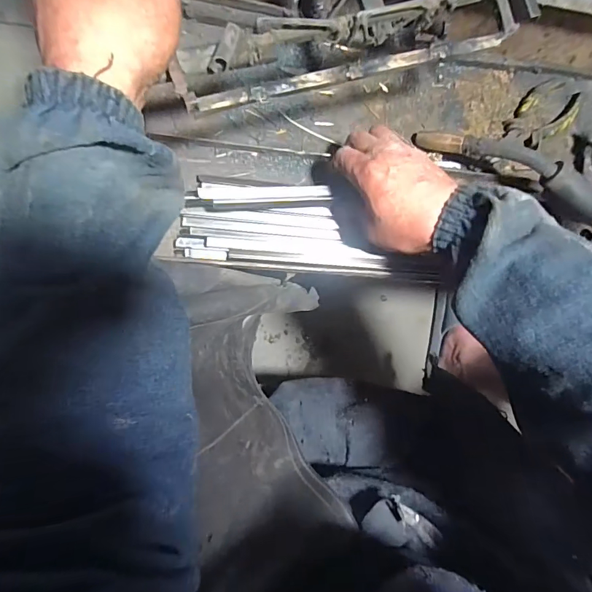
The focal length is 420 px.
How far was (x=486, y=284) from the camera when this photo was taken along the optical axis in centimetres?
29.8

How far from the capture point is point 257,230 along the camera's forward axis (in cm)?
41.1

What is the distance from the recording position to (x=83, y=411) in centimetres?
19.6

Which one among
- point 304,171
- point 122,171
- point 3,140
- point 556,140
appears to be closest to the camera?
point 3,140

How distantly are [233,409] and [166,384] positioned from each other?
16.0cm

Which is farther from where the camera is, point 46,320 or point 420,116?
point 420,116

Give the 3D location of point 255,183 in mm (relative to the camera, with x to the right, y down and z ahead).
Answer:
(-40, -112, 419)

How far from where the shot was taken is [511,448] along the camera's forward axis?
41.6 cm

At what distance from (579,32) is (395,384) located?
0.600 metres

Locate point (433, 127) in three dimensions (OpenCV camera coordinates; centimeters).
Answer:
(14.8, -18.1, 45.2)

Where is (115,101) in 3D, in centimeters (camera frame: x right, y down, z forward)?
(-8.8, -9.5, 20.5)

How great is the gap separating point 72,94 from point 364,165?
0.716ft

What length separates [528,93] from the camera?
1.533 feet

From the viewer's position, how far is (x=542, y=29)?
19.31 inches

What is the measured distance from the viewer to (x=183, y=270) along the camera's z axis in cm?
35.4

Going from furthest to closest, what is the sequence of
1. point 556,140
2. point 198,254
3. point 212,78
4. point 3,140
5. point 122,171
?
1. point 556,140
2. point 198,254
3. point 212,78
4. point 122,171
5. point 3,140

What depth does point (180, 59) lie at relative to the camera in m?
0.284

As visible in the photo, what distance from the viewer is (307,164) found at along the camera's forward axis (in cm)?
42.7

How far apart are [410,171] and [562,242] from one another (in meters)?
0.120

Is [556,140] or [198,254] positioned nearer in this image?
[198,254]

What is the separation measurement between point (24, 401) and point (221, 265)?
0.216 m

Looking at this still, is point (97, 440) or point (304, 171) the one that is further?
point (304, 171)
